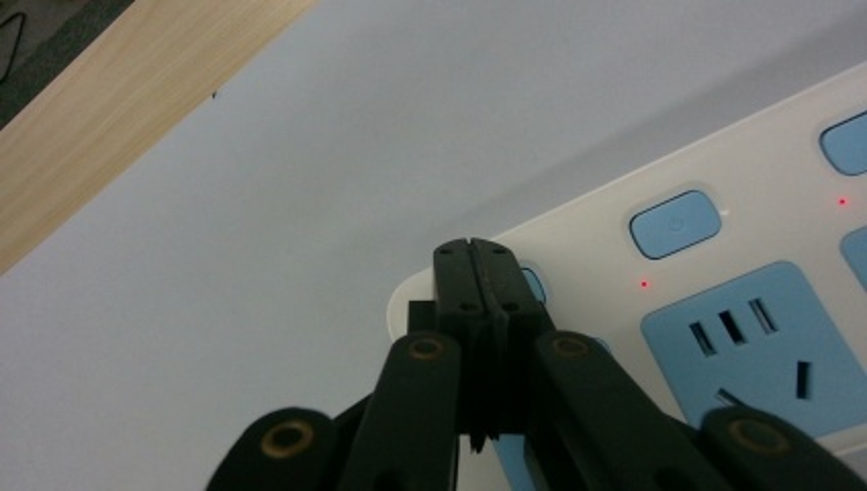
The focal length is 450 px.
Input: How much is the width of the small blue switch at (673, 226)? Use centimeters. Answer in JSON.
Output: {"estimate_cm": 1.1}
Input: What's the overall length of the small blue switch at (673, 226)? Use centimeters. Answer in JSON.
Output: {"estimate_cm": 1.8}
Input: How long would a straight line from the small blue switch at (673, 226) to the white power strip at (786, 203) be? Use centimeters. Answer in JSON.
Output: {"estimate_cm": 2.3}
